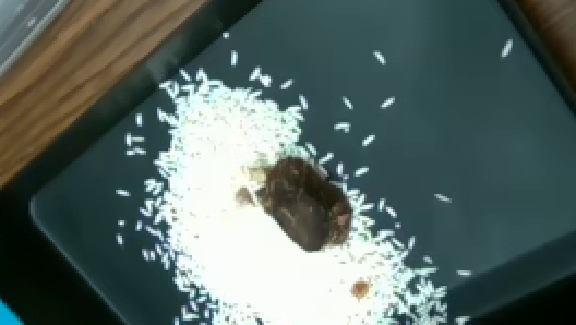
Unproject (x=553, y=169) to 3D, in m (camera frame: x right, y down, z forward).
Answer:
(0.104, 0.003, 0.277)

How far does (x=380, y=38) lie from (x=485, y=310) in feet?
0.424

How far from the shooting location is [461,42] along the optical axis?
269mm

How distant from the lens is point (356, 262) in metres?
0.318

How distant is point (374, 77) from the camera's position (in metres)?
0.283

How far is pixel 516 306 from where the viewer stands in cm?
30.3

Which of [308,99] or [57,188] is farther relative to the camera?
[57,188]

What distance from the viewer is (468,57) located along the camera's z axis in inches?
10.63

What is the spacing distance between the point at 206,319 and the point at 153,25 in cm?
14.9

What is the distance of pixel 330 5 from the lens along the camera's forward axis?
0.911 feet

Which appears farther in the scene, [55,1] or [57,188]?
[57,188]

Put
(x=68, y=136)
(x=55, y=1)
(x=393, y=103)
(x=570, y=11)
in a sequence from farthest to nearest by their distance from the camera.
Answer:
1. (x=68, y=136)
2. (x=55, y=1)
3. (x=393, y=103)
4. (x=570, y=11)

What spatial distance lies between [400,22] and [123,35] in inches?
4.74

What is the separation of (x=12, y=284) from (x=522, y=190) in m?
0.245

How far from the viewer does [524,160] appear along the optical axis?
27.9 centimetres

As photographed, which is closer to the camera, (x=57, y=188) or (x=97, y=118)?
(x=97, y=118)

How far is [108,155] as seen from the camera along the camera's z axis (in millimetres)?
336

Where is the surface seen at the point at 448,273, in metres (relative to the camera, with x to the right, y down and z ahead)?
(0.071, 0.049, 0.308)

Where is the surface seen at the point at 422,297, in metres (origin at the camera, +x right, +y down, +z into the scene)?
(0.061, 0.061, 0.316)

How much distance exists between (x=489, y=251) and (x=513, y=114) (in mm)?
62

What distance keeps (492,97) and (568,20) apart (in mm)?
38

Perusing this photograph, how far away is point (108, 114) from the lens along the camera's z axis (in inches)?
12.81

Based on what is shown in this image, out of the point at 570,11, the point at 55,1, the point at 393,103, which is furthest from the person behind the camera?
the point at 55,1
